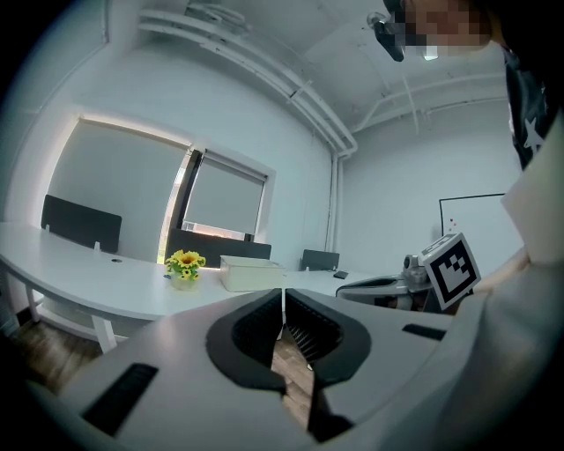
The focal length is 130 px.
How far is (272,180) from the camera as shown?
4.467 ft

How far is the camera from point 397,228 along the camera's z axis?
142.8 cm

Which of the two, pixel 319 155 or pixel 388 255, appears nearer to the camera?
pixel 388 255

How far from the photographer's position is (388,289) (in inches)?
5.40

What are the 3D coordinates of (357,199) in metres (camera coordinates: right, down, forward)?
(1.209, -0.410, 1.924)

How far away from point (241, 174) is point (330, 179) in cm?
144.9

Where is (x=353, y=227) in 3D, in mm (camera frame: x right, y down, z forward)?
(1115, 37, 1892)

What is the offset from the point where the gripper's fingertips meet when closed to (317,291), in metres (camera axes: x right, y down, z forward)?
(0.233, 0.381, 0.699)

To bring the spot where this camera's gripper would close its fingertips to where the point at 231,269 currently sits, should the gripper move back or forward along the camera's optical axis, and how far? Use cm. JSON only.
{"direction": "forward", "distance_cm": 48.6}

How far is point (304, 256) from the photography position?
142.1cm

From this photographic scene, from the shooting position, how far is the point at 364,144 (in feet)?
6.329

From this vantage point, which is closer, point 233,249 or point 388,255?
point 233,249

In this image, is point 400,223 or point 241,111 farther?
point 400,223

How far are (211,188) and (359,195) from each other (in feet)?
6.718

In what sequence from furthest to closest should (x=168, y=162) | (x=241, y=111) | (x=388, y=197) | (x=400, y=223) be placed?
1. (x=388, y=197)
2. (x=400, y=223)
3. (x=241, y=111)
4. (x=168, y=162)

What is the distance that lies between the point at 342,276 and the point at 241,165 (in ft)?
5.137

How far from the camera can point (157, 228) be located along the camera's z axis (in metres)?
0.794

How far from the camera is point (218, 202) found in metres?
1.160

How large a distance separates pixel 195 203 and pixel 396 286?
1291 mm

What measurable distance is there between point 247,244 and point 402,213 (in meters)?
1.941

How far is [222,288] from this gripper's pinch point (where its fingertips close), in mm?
648

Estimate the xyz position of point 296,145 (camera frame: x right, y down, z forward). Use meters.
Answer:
(0.199, -1.024, 1.556)

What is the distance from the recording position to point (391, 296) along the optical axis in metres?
0.128

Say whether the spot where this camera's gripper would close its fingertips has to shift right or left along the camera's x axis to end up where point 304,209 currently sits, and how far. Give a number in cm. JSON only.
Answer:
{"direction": "right", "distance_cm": 27.8}

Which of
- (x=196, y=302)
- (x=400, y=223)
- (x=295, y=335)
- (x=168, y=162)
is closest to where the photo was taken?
(x=295, y=335)

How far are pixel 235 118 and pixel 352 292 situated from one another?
5.023 feet

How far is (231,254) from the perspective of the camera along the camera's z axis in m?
0.959
